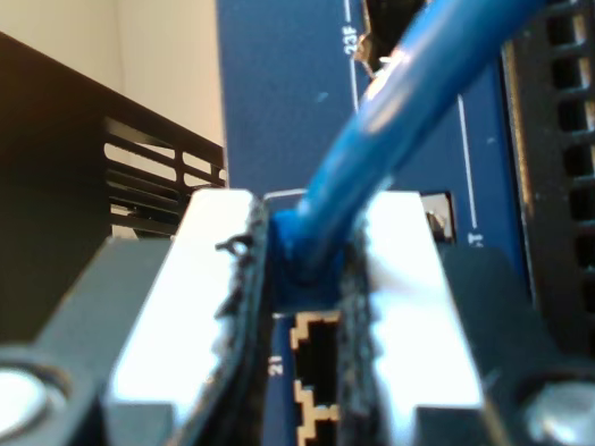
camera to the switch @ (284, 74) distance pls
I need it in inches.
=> 4.4
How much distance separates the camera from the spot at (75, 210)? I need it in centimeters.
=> 34.9
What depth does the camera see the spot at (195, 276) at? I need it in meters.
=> 0.083
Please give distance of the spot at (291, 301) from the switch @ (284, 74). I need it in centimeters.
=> 3.7
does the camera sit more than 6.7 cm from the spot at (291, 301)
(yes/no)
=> yes
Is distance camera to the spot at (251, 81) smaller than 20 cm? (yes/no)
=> yes
